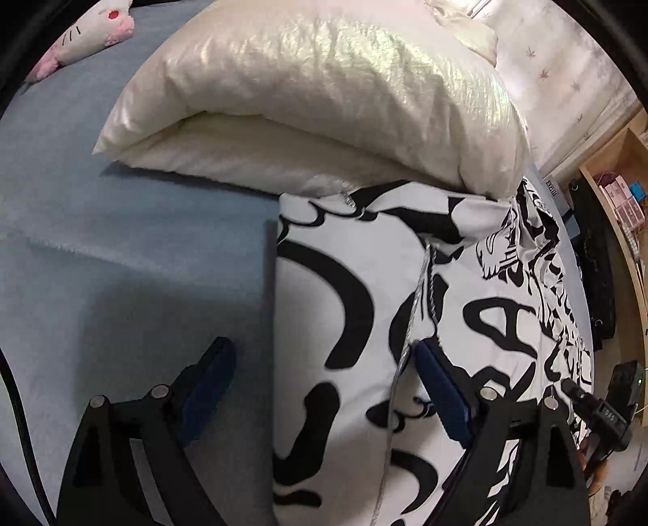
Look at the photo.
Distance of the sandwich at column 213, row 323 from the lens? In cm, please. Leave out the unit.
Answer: no sandwich in this image
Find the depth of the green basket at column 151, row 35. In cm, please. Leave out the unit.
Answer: not in frame
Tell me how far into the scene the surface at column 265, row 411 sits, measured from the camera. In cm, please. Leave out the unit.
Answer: 8.7
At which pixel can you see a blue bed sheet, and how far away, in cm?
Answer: column 121, row 251, 8.5 cm
